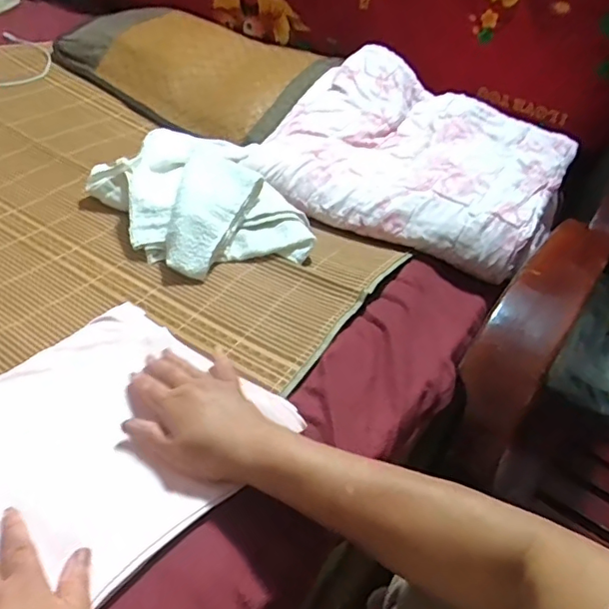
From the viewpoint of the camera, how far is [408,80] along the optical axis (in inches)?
38.85

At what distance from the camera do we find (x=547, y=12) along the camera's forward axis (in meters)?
0.917

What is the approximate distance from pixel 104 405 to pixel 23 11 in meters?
1.305

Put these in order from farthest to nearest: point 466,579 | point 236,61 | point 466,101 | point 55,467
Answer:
point 236,61 → point 466,101 → point 55,467 → point 466,579

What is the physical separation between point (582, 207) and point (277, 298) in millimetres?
597

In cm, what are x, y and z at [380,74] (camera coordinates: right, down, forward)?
(13.0, -39.3, 97.1)

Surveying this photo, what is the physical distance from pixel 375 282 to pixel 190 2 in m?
0.972

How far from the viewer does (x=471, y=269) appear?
0.731m

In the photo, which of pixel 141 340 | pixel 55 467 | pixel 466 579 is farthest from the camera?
pixel 141 340

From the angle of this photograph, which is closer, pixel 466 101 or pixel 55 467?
pixel 55 467

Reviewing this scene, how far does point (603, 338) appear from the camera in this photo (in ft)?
2.823

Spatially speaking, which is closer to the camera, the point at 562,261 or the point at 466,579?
the point at 466,579

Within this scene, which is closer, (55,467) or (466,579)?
(466,579)

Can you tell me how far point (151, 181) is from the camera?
784 mm

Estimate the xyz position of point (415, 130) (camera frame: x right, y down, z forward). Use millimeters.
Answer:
(180, -281, 918)

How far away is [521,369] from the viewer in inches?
20.39

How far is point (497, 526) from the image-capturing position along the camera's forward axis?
38.5 centimetres

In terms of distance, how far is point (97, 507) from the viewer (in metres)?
0.461

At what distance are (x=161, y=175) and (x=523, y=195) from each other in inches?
19.73

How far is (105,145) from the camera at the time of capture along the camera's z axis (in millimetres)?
987

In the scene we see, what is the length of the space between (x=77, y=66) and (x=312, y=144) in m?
0.589

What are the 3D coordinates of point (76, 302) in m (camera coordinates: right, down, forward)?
(-0.270, -0.003, 0.672)

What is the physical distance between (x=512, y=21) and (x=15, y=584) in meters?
1.085
